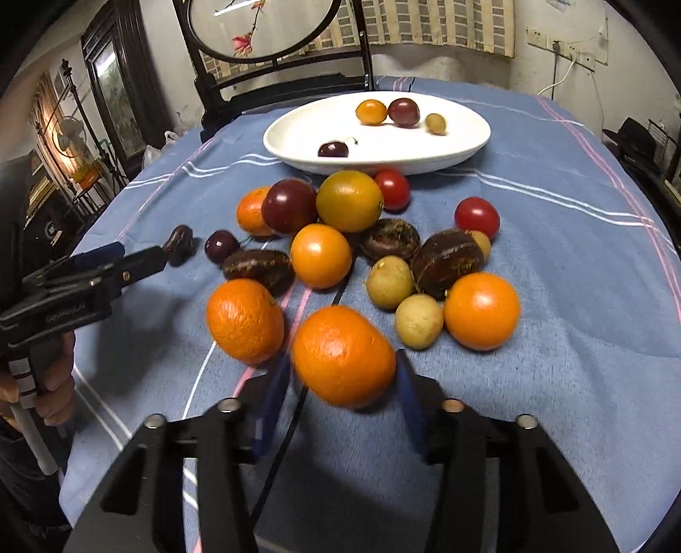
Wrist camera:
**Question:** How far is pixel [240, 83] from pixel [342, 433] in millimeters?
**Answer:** 1465 mm.

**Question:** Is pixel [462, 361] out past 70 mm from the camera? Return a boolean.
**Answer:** True

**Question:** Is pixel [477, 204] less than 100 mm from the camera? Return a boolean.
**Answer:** False

